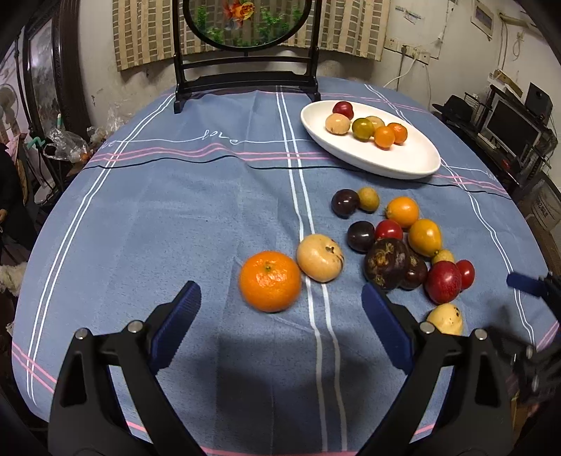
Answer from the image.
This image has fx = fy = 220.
the black stand at [306, 81] to the red fruit at [443, 285] dist ... 54.4 cm
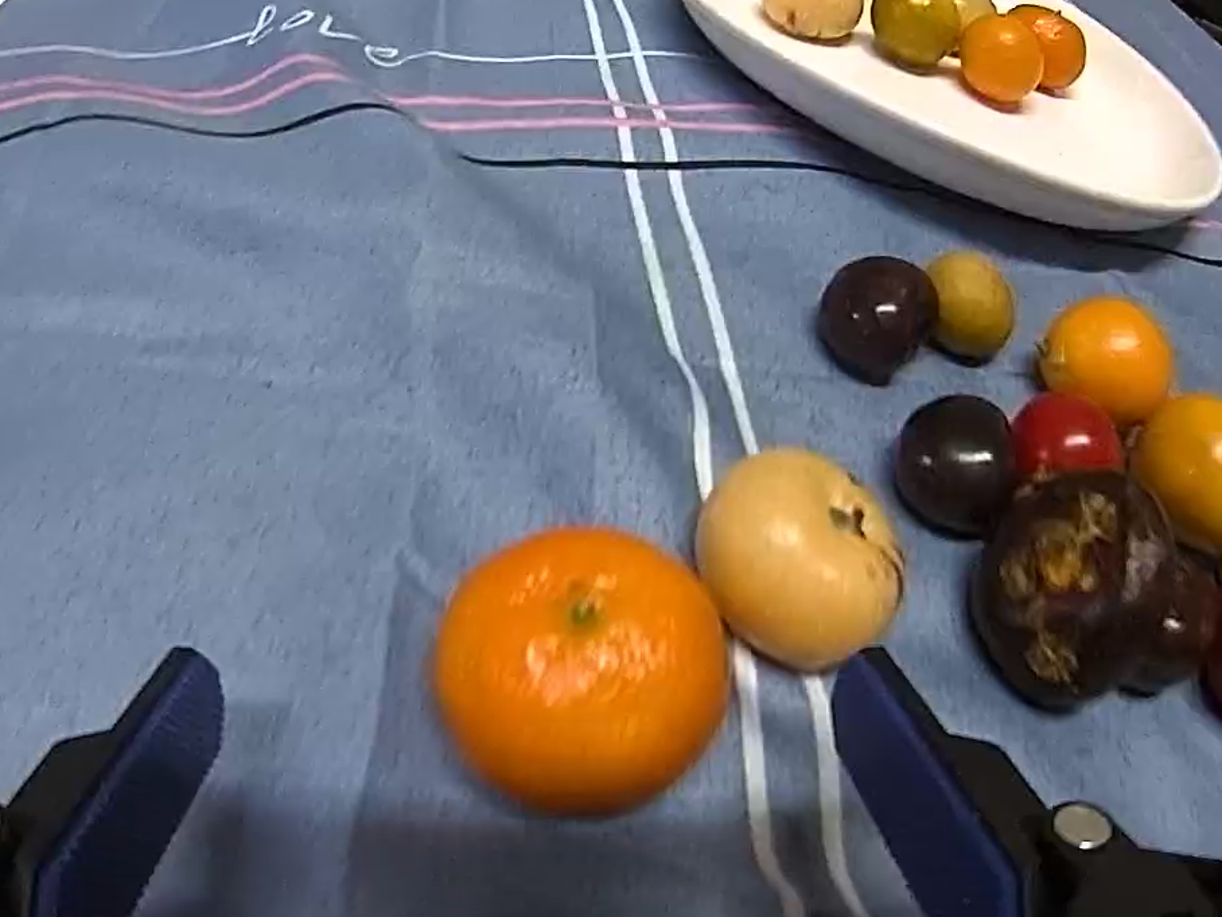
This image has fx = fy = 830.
the white plate at [1119, 151] to the small orange at [580, 649] dist ... 33.5 cm
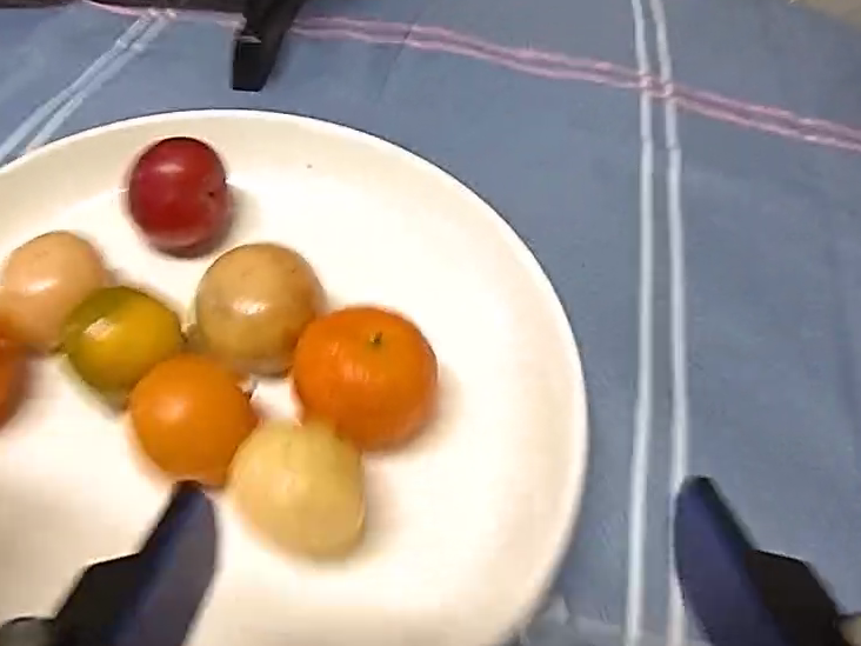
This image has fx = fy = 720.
the pale round fruit at [298, 491] to the red fruit at [174, 188] dist ... 12.9 cm
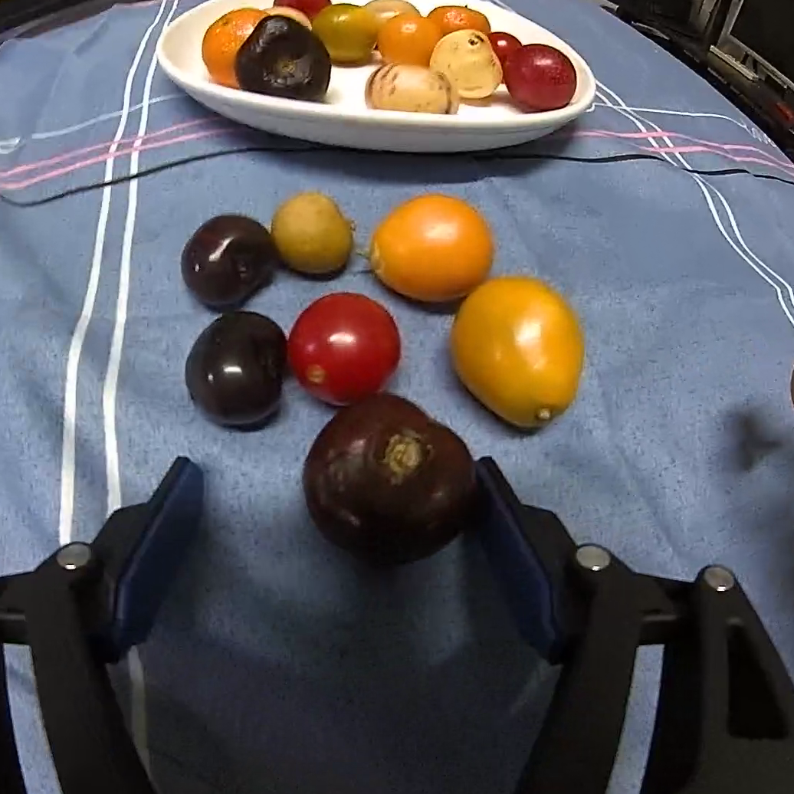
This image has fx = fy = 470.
the white oval plate at [342, 119] to the orange fruit at [432, 250] dist ... 6.6 cm
